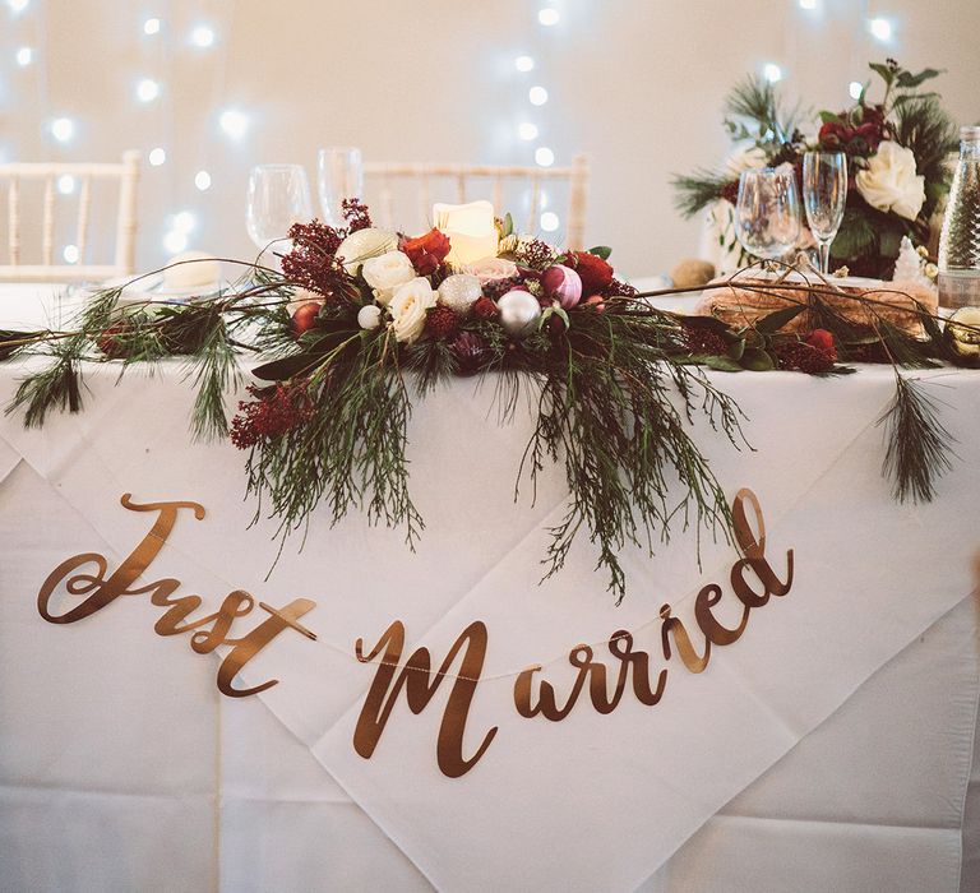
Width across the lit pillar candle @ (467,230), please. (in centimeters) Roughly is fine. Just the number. 9
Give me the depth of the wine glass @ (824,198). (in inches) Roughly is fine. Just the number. 92
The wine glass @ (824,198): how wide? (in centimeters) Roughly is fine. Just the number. 7
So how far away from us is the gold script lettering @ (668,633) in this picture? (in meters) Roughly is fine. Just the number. 2.02
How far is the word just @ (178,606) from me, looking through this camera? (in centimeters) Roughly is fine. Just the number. 204
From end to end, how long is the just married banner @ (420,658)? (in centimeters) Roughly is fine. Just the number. 92
